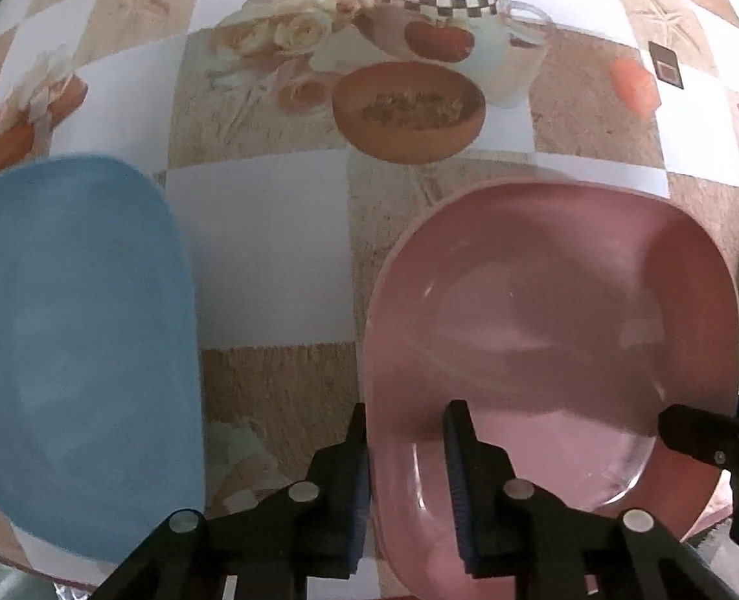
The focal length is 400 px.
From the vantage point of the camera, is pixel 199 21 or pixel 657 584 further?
pixel 199 21

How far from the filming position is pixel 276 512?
7.6cm

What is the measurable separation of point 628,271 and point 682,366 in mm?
53

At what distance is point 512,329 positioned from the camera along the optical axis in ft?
0.475

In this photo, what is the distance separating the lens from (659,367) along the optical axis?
0.143 metres

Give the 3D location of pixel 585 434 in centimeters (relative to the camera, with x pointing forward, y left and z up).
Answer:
(14.3, -9.0, -5.7)

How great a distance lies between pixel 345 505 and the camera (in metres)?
0.081

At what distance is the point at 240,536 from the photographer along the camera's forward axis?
6.9cm

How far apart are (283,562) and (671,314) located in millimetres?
176

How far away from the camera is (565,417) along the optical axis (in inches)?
5.65

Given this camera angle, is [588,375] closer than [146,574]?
No

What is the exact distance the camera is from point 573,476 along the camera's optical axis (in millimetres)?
142

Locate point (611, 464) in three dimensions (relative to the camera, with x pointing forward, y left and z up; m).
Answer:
(0.142, -0.105, -0.073)

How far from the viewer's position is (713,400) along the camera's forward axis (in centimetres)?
12.3

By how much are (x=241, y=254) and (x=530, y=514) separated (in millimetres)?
155

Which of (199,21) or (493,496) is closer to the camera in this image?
(493,496)

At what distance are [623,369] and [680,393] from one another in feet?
0.116
